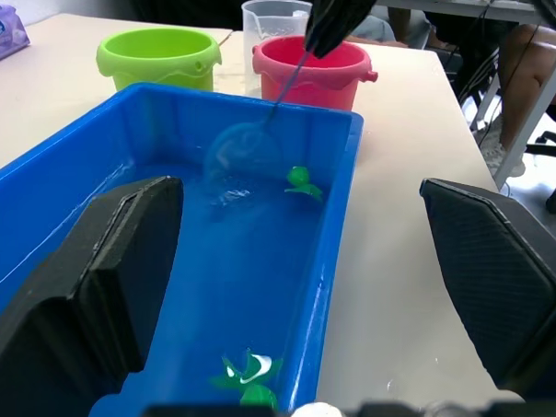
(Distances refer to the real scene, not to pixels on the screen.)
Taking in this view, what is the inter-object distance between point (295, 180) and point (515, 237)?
0.784 ft

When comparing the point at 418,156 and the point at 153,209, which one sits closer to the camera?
the point at 153,209

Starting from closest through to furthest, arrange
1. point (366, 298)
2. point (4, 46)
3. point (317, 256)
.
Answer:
1. point (317, 256)
2. point (366, 298)
3. point (4, 46)

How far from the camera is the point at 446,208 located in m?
0.086

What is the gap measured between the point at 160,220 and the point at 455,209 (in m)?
0.066

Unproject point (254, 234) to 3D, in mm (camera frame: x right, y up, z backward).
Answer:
(-18, -19, -264)

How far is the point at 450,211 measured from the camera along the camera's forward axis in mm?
84

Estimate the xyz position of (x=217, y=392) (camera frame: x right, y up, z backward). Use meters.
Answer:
(-0.029, -0.088, -0.172)

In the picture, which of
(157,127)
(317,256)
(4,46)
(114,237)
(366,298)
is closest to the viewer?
(114,237)

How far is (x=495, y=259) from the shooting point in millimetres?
68

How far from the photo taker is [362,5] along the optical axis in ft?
0.778

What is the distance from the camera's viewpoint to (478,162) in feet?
1.267

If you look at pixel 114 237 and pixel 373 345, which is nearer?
pixel 114 237

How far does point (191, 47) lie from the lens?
15.38 inches

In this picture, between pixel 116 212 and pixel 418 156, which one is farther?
pixel 418 156

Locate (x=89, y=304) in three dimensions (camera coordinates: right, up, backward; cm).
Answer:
(-2.9, -1.5, -5.6)

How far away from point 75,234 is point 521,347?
8.1 cm

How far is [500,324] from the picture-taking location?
67 mm

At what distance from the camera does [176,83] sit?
12.45 inches

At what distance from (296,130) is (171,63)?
0.428 ft

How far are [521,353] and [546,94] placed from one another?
1359mm

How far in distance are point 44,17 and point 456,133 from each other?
84.0 cm

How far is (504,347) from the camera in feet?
0.217
